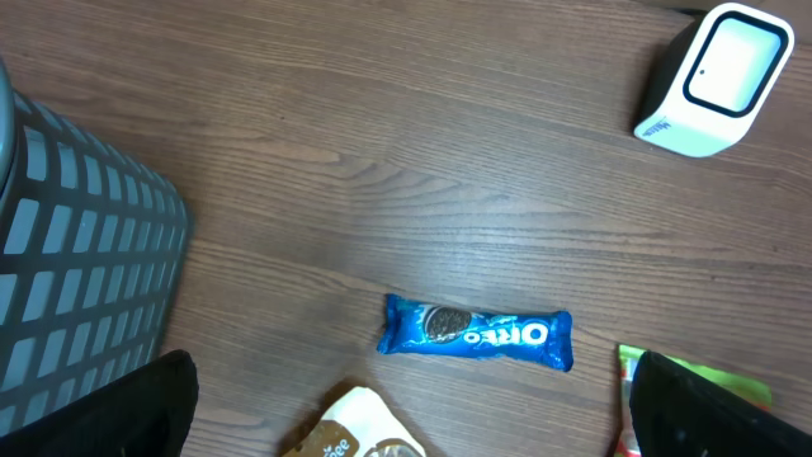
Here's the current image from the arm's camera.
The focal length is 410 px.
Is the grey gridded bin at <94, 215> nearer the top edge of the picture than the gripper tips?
yes
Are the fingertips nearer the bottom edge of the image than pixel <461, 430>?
no
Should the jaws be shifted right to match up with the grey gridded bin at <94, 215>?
no
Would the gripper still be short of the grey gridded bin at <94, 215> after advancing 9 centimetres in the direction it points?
yes
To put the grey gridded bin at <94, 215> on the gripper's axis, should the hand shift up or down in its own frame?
down
